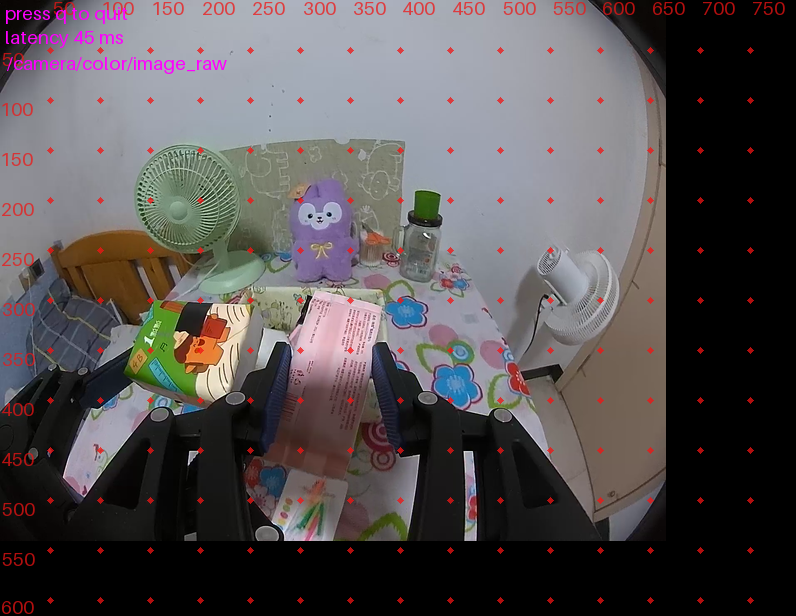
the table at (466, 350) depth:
37.2 cm.
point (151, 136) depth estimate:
48.3 cm.
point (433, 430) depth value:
6.1 cm.
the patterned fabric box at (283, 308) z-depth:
37.8 cm.
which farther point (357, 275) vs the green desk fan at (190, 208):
Point (357, 275).
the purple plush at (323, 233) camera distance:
51.7 cm.
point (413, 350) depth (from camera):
38.3 cm.
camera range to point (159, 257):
67.2 cm.
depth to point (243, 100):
45.5 cm.
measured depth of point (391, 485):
21.6 cm.
